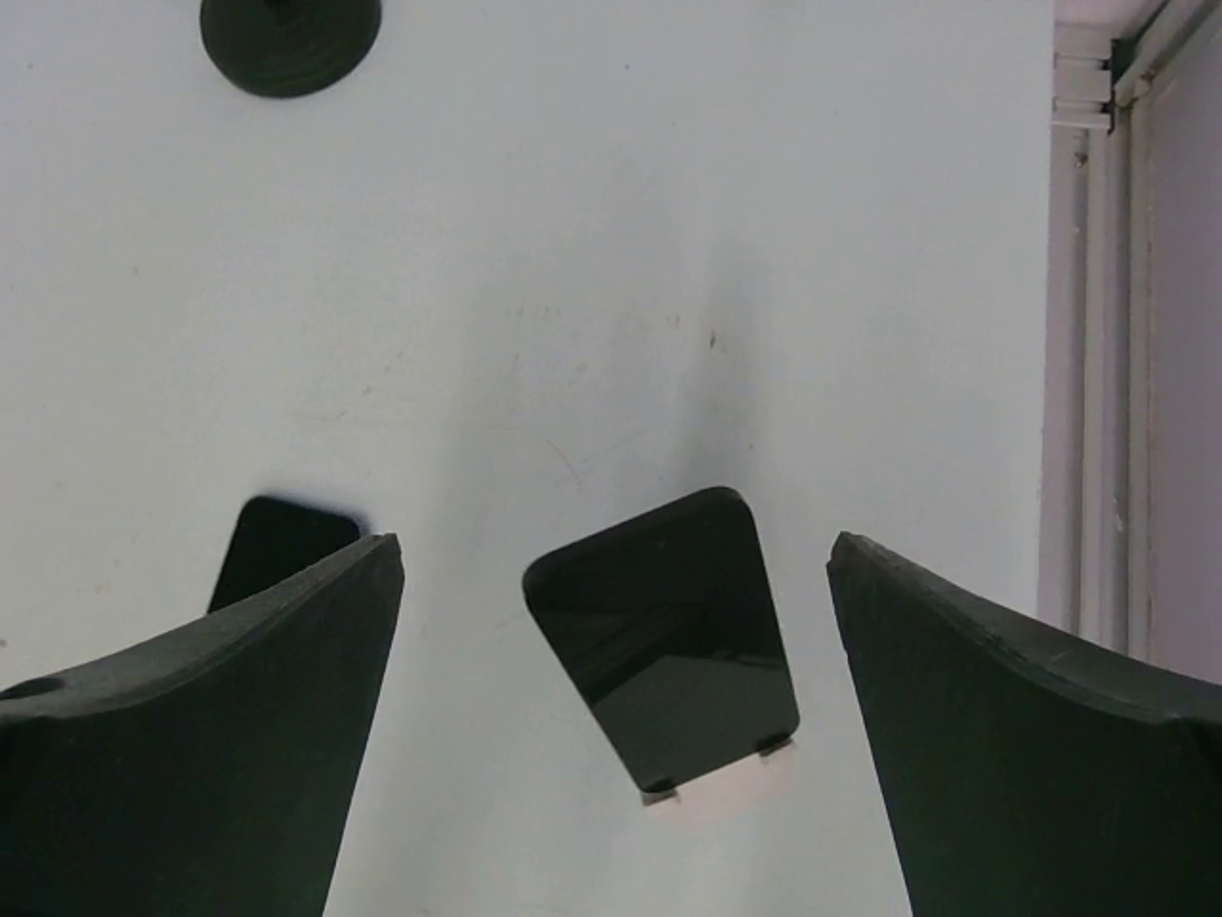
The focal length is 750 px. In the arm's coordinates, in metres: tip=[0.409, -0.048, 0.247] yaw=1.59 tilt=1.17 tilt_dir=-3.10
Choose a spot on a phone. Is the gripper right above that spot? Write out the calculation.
Phone: at (663, 631)
Where the gripper would land: (631, 591)
Offset right in the image ~ 0.010 m
Offset up in the image ~ -0.010 m
Image right, in the arm's axes = (cos(yaw), sin(yaw)) = (cos(1.59), sin(1.59)) = (-0.019, 1.000)
Image up, in the arm's axes = (-sin(yaw), cos(yaw)) = (-1.000, -0.019)
Move = offset right * image right + offset up * image up = 0.010 * (-0.019, 1.000) + (-0.010) * (-1.000, -0.019) = (0.010, 0.010) m
New position = tip + move = (0.409, -0.048) + (0.010, 0.010) = (0.419, -0.038) m
Distance to move = sqrt(0.010**2 + 0.010**2) = 0.014 m
Lined up (within 0.02 m)? 0.014 < 0.02, so yes
